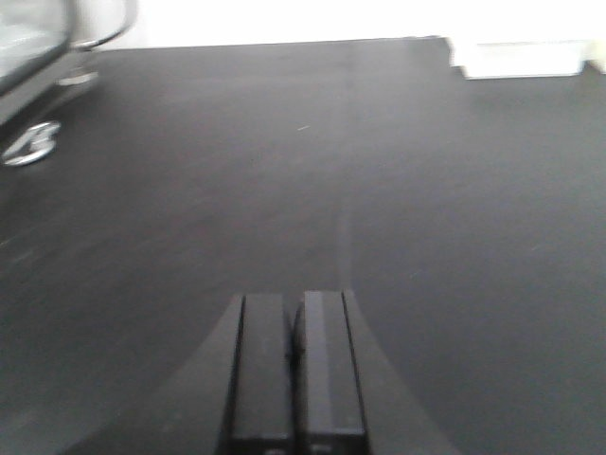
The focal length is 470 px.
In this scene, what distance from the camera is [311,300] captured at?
0.348 feet

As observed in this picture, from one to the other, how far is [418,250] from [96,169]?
0.334 m

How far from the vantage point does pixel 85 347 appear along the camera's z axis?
29.5 centimetres

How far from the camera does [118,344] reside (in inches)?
11.63

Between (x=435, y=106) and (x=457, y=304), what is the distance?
31.3cm

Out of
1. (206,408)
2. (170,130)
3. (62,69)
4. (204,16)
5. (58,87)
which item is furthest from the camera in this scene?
(204,16)

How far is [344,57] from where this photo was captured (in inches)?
28.51

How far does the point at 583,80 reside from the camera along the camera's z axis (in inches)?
22.80

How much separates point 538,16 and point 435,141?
333 mm

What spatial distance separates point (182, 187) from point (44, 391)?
218mm

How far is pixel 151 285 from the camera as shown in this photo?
1.104 feet

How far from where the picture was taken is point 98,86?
69.2cm

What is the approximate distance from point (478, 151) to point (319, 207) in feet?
0.580

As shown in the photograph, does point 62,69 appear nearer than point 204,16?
Yes

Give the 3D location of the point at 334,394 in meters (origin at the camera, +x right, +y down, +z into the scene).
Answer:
(0.007, 0.032, 0.079)

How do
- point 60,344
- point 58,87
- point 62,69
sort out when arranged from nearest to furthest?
point 60,344
point 62,69
point 58,87

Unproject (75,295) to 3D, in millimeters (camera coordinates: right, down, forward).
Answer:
(-154, 64, 334)

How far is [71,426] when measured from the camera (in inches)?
9.97

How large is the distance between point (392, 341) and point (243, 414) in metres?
0.222

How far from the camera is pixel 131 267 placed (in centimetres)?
35.5

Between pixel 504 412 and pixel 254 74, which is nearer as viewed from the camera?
pixel 504 412

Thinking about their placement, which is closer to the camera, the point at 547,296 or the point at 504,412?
the point at 504,412

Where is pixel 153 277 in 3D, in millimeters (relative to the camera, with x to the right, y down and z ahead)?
(-101, 53, 344)
